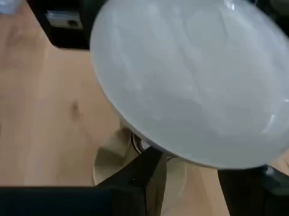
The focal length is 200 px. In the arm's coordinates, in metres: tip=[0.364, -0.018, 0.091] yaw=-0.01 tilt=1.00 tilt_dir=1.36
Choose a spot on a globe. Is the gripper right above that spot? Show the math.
Globe: pixel (200, 80)
Spot straight below the gripper: (192, 143)
Gap right in the image ≈ -0.016 m, after correcting for the viewing angle (in raw pixels, the point is right of the landing spot)
Gap up in the image ≈ 0.001 m
Image right, in the arm's axes = (cos(yaw), sin(yaw)) = (cos(-0.01), sin(-0.01)) = (1.000, -0.010)
Image up, in the arm's axes = (-sin(yaw), cos(yaw)) = (0.010, 1.000)
Move = gap right · image right + gap up · image up = -0.016 · (1.000, -0.010) + 0.001 · (0.010, 1.000) = (-0.016, 0.001) m
New position = tip + move = (0.364, -0.018) + (-0.016, 0.001) = (0.348, -0.017) m
Distance to move = √((-0.016)² + 0.001²) = 0.016 m
Lined up (within 0.02 m)? 0.016 < 0.02, so yes
